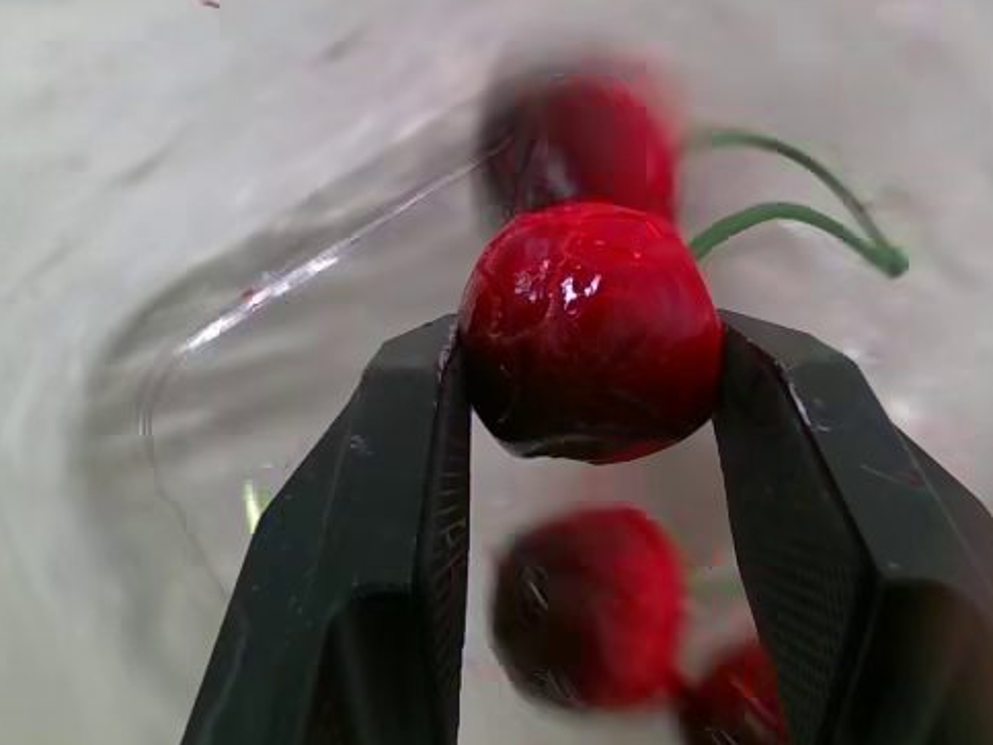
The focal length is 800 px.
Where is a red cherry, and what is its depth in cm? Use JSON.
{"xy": [589, 323], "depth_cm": 8.3}
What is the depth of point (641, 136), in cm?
11.9
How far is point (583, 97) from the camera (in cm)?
12.1
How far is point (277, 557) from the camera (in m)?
0.062
